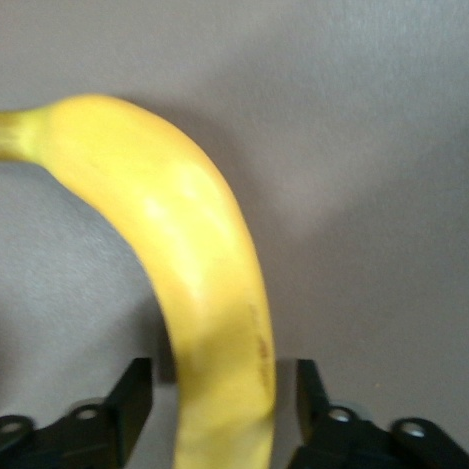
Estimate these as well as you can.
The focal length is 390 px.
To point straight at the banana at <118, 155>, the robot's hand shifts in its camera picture up.
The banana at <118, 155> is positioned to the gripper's left.
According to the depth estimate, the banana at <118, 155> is twelve centimetres from the camera.
